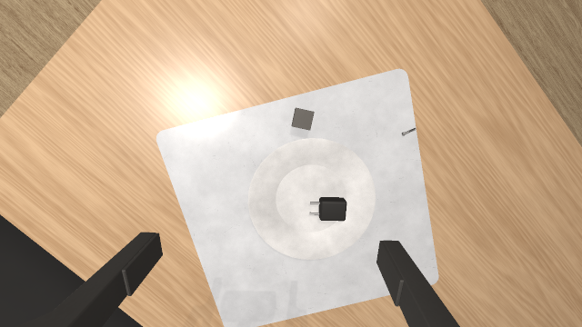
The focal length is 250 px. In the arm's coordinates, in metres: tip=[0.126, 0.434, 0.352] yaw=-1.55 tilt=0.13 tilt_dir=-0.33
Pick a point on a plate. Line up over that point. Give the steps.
Plate: pixel (303, 184)
Where the gripper would land: (280, 148)
Offset right in the image ~ 0.040 m
Offset up in the image ~ -0.064 m
Image right, in the arm's axes = (cos(yaw), sin(yaw)) = (cos(-1.55), sin(-1.55)) = (0.021, -1.000)
Image up, in the arm's axes = (-sin(yaw), cos(yaw)) = (1.000, 0.021)
Move = offset right * image right + offset up * image up = 0.040 * (0.021, -1.000) + (-0.064) * (1.000, 0.021) = (-0.063, -0.041) m
Target = tip + move = (0.126, 0.434) + (-0.063, -0.041) = (0.063, 0.393) m
Distance to move = sqrt((-0.063)**2 + (-0.041)**2) = 0.075 m
Already lined up (within 0.02 m)? 0.075 >= 0.02, so no
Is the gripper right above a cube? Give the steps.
Cube: pixel (302, 119)
Where the gripper would land: (280, 148)
Offset right in the image ~ 0.032 m
Offset up in the image ~ 0.047 m
Image right, in the arm's axes = (cos(yaw), sin(yaw)) = (cos(-1.55), sin(-1.55)) = (0.021, -1.000)
Image up, in the arm's axes = (-sin(yaw), cos(yaw)) = (1.000, 0.021)
Move = offset right * image right + offset up * image up = 0.032 * (0.021, -1.000) + 0.047 * (1.000, 0.021) = (0.048, -0.031) m
Target = tip + move = (0.126, 0.434) + (0.048, -0.031) = (0.174, 0.403) m
Distance to move = sqrt(0.048**2 + (-0.031)**2) = 0.057 m
Lined up (within 0.02 m)? 0.057 >= 0.02, so no
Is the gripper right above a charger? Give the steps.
Charger: pixel (331, 208)
Where the gripper would land: (280, 148)
Offset right in the image ~ 0.085 m
Offset up in the image ~ -0.096 m
Image right, in the arm's axes = (cos(yaw), sin(yaw)) = (cos(-1.55), sin(-1.55)) = (0.021, -1.000)
Image up, in the arm's axes = (-sin(yaw), cos(yaw)) = (1.000, 0.021)
Move = offset right * image right + offset up * image up = 0.085 * (0.021, -1.000) + (-0.096) * (1.000, 0.021) = (-0.094, -0.087) m
Target = tip + move = (0.126, 0.434) + (-0.094, -0.087) = (0.032, 0.347) m
Distance to move = sqrt((-0.094)**2 + (-0.087)**2) = 0.128 m
Lined up (within 0.02 m)? 0.128 >= 0.02, so no
